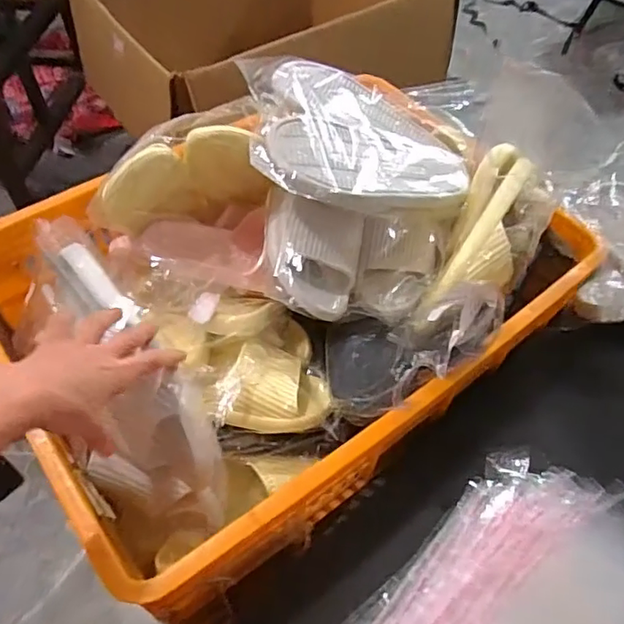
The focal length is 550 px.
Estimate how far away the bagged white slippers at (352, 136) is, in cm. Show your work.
Edges: (237, 61), (462, 203)
Actual size: about 33.5 cm
Size in the image = sqrt((462 - 237)^2 + (203 - 61)^2) = 266 px
Depth = focal length * actual size / size in the image = 550 * 33.5 / 266 = 69.3 cm
